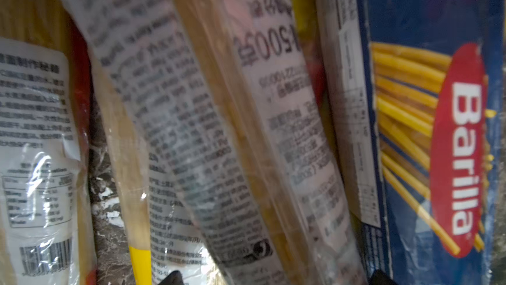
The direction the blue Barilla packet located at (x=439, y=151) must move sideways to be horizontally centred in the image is left.
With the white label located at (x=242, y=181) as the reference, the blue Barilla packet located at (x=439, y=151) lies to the right in the picture.
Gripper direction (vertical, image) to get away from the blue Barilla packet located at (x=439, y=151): down.
